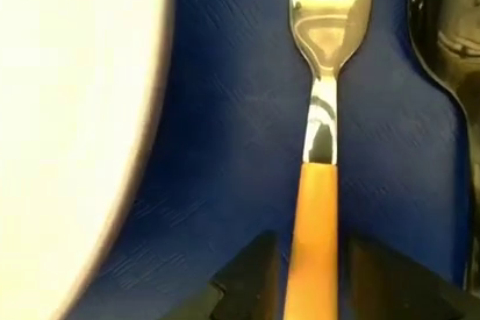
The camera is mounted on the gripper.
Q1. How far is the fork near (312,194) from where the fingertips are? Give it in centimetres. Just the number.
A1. 1.6

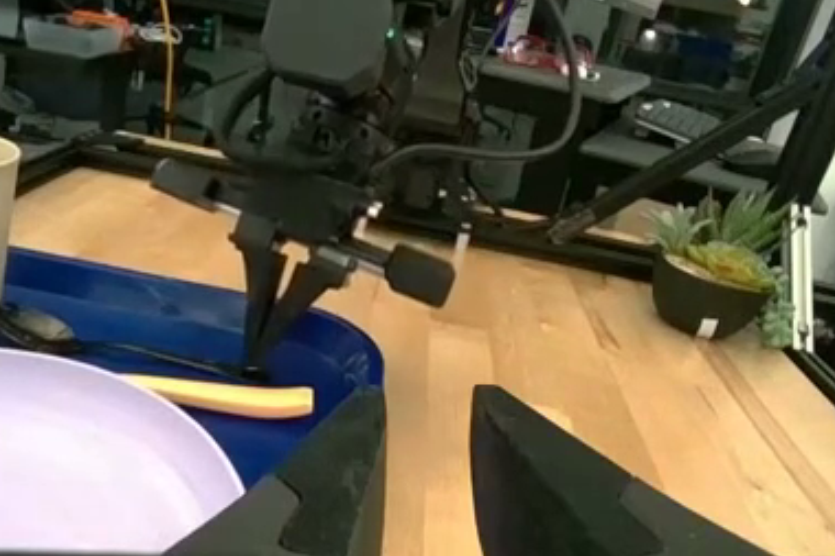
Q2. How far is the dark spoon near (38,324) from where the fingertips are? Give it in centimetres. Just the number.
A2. 38.2

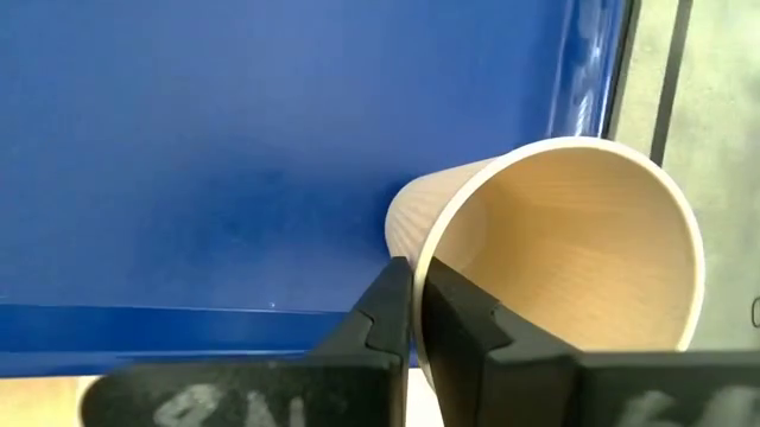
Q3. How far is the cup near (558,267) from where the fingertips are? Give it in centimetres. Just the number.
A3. 6.1

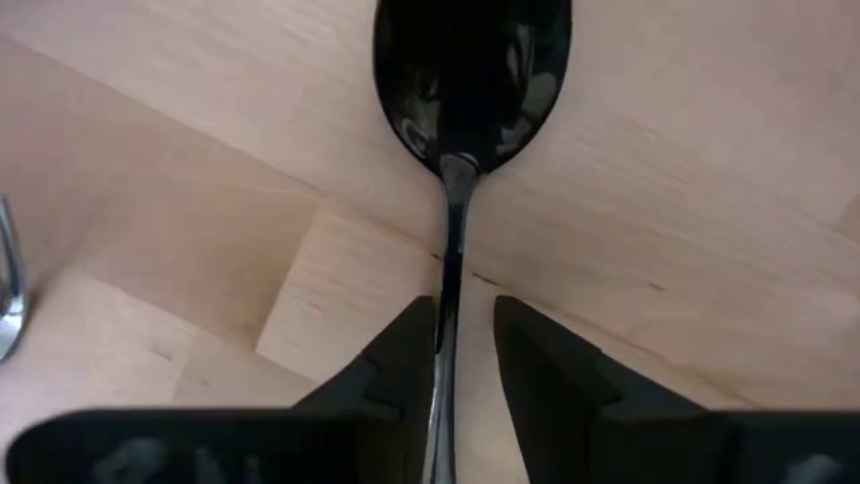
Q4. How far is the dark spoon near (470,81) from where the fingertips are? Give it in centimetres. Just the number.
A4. 5.6

